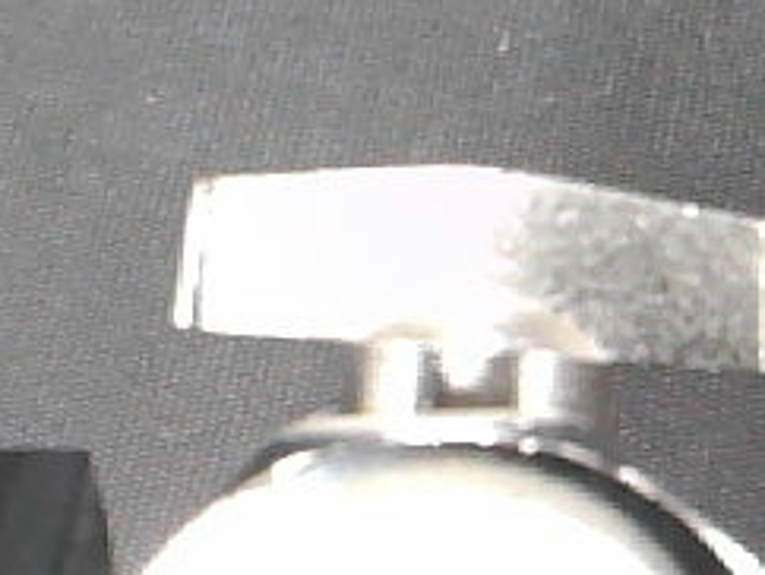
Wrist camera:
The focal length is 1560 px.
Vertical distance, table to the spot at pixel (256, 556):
23 cm
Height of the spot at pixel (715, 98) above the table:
0 cm
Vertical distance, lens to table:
33 cm
